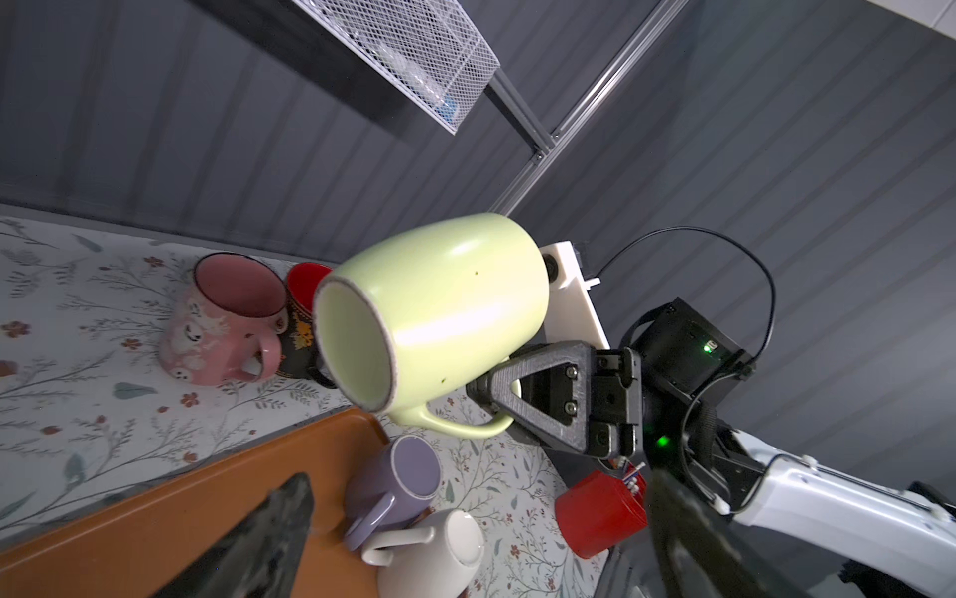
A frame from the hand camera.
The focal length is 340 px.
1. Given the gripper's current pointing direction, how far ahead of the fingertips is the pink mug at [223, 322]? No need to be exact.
Roughly 223 millimeters
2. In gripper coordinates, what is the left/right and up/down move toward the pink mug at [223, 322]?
Left 244 millimeters, then down 76 millimeters
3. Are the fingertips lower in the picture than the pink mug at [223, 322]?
Yes
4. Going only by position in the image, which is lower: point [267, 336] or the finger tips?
The finger tips
